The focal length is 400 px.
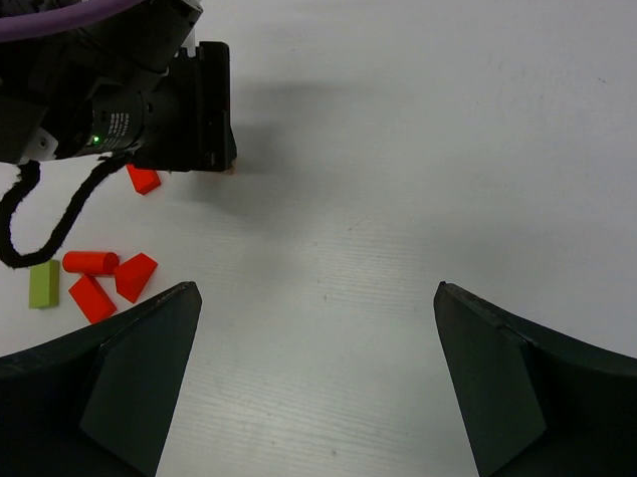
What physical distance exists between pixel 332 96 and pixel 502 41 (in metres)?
0.173

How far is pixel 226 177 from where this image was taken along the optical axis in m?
0.409

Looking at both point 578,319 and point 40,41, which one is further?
point 578,319

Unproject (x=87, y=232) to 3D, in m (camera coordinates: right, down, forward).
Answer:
(-0.253, -0.007, 0.429)

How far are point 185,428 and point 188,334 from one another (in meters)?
0.274

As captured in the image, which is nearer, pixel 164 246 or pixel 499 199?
pixel 499 199

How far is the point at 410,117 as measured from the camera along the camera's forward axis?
383 mm

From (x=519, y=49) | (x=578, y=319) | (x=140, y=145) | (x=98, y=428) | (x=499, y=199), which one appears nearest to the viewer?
(x=98, y=428)

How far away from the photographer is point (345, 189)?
0.381m

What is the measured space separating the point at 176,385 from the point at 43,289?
37.3cm

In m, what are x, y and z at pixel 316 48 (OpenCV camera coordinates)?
(-0.002, -0.204, 0.421)

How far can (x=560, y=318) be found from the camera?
0.320 m

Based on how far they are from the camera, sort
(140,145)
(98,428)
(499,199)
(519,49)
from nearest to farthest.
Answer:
1. (98,428)
2. (140,145)
3. (499,199)
4. (519,49)

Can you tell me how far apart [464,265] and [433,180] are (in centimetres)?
8.3

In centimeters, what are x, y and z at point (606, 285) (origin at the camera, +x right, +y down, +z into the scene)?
(23.2, 3.8, 31.9)

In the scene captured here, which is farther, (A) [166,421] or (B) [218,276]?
(B) [218,276]

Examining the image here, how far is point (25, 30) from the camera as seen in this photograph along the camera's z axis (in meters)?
0.163

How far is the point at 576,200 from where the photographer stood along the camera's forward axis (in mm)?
337

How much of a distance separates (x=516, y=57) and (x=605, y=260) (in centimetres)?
20.3

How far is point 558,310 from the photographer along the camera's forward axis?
1.055ft

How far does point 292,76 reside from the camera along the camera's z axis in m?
0.419

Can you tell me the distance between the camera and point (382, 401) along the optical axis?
1.094 ft
